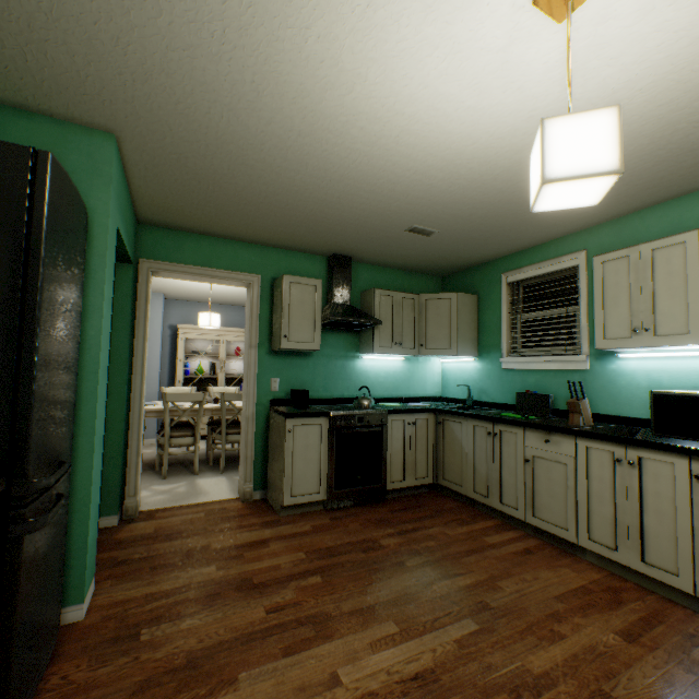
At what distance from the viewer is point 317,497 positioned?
10.1 feet

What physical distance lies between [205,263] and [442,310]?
250 cm

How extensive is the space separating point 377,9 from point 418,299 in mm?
2921

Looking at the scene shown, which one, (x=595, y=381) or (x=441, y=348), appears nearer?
(x=595, y=381)

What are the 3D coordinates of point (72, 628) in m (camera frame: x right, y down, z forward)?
(-1.32, 1.33, 1.67)

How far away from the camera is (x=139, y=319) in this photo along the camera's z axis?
3.00 m

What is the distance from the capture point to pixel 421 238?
326cm

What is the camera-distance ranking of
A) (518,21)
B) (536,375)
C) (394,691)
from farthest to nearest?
(536,375) > (394,691) > (518,21)

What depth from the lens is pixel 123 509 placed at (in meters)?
2.88

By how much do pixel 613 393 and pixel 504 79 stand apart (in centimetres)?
239

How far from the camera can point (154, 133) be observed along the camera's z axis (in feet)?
6.15

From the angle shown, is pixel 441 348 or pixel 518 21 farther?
pixel 441 348

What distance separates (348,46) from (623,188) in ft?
6.76

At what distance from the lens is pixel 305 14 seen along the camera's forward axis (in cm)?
123

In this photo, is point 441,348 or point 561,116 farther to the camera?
point 441,348

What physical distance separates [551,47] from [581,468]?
7.74 feet

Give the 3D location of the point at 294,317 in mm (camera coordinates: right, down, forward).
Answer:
(-524, -306, 3320)

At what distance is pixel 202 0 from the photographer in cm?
119

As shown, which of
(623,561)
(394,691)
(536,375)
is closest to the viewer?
(394,691)

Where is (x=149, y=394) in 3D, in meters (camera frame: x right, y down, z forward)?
(-3.29, 0.74, 5.74)

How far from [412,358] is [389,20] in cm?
337

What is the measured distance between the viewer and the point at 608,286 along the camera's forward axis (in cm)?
250

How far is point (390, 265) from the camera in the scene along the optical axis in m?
4.12
